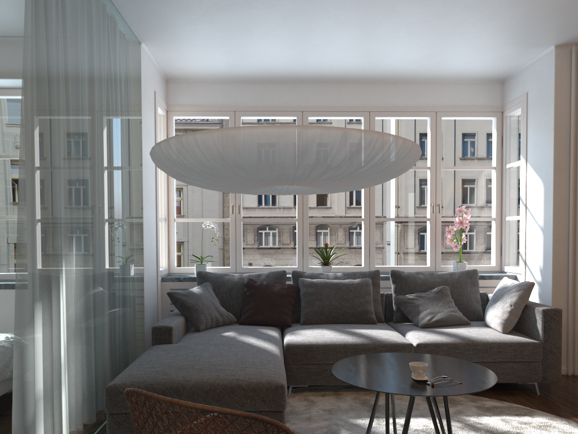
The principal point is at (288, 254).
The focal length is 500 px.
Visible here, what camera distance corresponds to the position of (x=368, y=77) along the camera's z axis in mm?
5002

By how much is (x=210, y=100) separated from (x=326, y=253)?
1.94 metres

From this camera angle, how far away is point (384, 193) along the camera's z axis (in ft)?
188

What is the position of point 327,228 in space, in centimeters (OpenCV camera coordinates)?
(460, -309, 5934)

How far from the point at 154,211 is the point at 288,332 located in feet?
5.50

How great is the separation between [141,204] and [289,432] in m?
3.15

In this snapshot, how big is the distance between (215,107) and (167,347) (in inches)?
106

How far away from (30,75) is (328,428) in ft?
8.14

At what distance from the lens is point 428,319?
4119 mm

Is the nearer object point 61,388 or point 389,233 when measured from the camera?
point 61,388

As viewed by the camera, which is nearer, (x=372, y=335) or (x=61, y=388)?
(x=61, y=388)

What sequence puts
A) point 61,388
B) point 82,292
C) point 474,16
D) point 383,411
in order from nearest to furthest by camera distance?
1. point 61,388
2. point 82,292
3. point 383,411
4. point 474,16

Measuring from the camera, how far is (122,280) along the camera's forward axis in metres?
3.59

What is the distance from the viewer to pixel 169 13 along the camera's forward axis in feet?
11.7

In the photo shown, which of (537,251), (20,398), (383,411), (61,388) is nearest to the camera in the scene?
(20,398)

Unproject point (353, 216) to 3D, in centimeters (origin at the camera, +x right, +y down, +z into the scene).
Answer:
(750, -449, 5841)

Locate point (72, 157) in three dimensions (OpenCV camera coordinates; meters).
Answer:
(-1.17, -0.53, 2.71)

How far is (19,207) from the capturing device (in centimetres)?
214

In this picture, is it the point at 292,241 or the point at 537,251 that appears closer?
the point at 537,251

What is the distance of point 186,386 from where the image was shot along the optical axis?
265 cm

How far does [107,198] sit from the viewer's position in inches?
129

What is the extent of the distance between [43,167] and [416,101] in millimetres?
3895

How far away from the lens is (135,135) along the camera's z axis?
3927 mm
